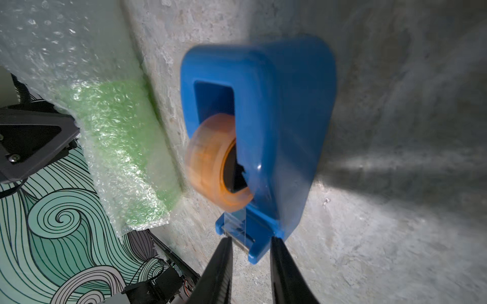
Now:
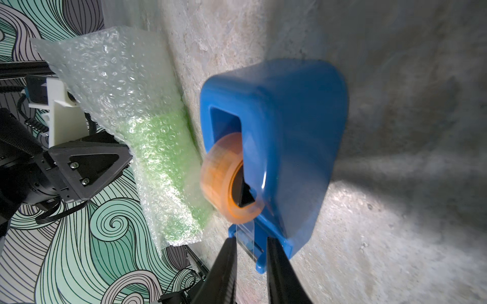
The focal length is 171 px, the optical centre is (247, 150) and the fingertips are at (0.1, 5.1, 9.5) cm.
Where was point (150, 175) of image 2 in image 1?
[104, 151]
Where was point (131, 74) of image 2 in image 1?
[70, 26]
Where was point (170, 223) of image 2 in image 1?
[132, 206]
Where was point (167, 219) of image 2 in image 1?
[128, 202]
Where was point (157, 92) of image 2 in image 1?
[108, 53]
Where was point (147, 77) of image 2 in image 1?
[93, 32]
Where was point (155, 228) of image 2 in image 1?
[114, 211]
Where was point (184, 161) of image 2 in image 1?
[145, 136]
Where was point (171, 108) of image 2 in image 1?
[127, 74]
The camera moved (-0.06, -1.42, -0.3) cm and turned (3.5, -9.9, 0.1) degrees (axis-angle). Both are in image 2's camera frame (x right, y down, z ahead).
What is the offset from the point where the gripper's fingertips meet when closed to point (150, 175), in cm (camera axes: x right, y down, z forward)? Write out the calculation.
Same point in image 1: (104, 151)
Lens distortion: small, but non-square pixels can throw off triangulation
Estimated depth ~ 21.3 cm
Right of the camera ~ -12.1 cm
Down from the camera ~ 2.9 cm
Offset = (right, down, depth) - fingertips = (-12.1, 2.9, 21.3) - (0.1, 5.1, 9.5) = (-12.2, -2.2, 11.8) cm
Between the fingers? no
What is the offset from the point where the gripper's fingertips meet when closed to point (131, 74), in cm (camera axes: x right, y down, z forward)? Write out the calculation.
Same point in image 1: (70, 26)
Lens distortion: small, but non-square pixels can throw off triangulation
Estimated depth ~ 17.5 cm
Right of the camera ~ -11.9 cm
Down from the camera ~ -7.3 cm
Offset = (right, down, depth) - fingertips = (-11.9, -7.3, 17.5) - (0.1, 5.1, 9.5) = (-12.0, -12.4, 8.0) cm
Between the fingers? no
